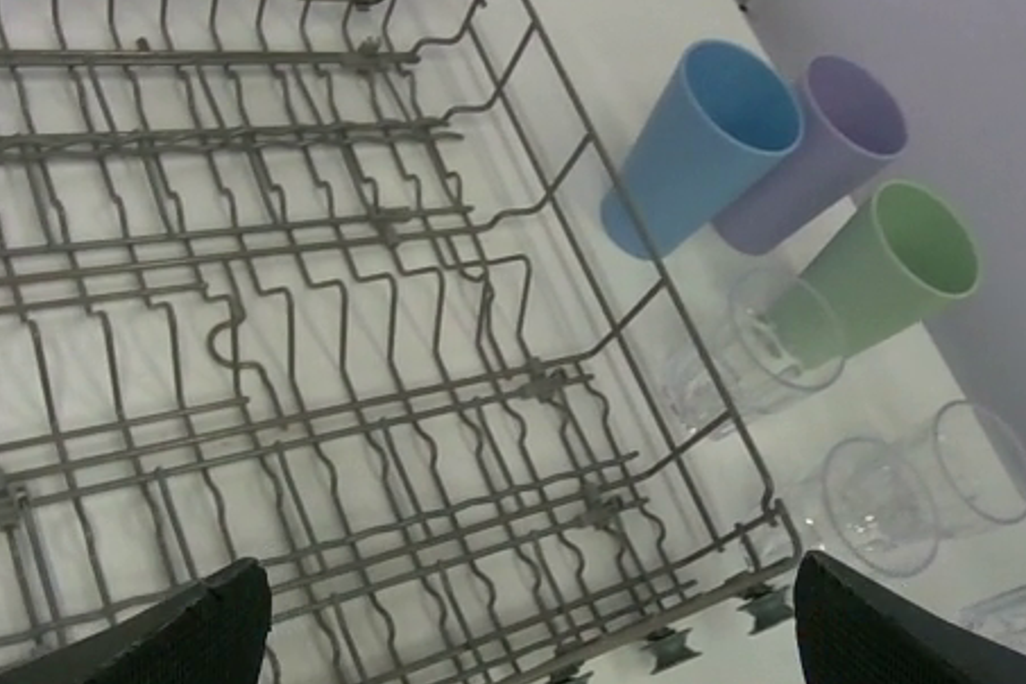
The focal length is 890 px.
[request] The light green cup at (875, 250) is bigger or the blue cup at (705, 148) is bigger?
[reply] the light green cup
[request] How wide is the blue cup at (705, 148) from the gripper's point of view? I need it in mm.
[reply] 74 mm
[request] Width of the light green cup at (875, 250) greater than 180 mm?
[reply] no
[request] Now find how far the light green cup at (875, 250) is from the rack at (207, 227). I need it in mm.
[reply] 387 mm
